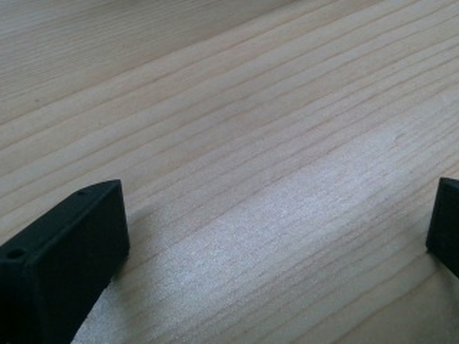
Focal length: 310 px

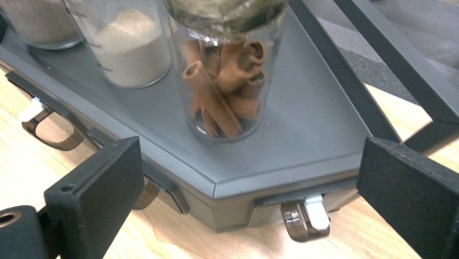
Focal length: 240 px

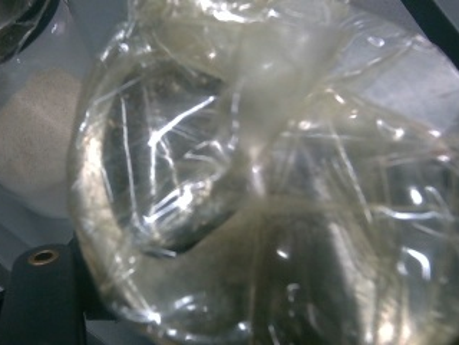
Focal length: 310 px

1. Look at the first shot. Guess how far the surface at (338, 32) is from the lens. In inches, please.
6
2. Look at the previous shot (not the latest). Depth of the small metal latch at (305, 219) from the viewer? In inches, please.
6
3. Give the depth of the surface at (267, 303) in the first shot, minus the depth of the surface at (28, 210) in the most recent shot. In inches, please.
-2
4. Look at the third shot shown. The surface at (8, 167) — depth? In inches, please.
6
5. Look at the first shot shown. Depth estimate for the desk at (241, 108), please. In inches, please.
5
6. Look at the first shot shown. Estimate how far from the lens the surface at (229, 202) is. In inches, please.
4
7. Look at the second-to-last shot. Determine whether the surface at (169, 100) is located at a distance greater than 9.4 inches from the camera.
no
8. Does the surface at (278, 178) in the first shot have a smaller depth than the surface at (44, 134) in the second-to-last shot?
yes
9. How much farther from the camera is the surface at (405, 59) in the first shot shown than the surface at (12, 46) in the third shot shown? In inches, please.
3
